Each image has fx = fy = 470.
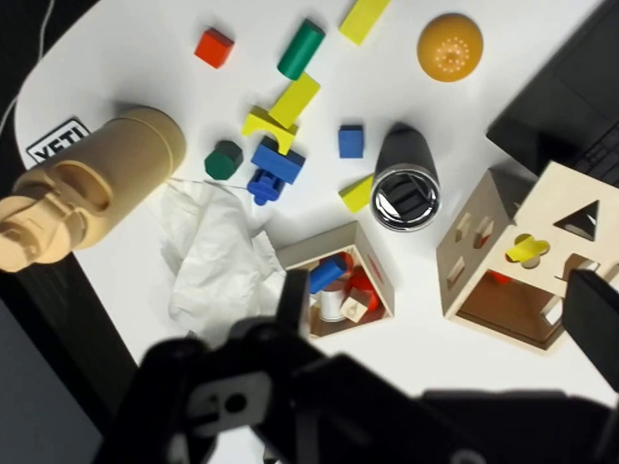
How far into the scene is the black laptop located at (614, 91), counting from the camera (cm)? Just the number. 49.6
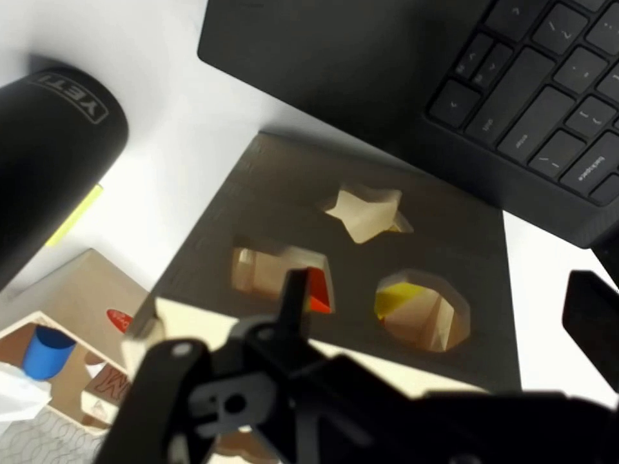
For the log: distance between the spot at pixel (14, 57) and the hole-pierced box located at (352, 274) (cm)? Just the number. 22.2
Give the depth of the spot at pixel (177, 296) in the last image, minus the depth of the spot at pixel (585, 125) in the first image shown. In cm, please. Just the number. -35.9
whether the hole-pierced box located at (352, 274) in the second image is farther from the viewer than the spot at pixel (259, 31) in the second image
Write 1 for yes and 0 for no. 0
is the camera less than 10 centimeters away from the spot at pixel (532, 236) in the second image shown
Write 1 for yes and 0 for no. 0
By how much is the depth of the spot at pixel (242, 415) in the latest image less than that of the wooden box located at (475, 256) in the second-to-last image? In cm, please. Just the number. 38.9
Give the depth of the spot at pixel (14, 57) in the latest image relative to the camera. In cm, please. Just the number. 26.8
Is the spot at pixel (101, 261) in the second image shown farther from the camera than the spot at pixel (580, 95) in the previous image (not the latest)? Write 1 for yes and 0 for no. 0
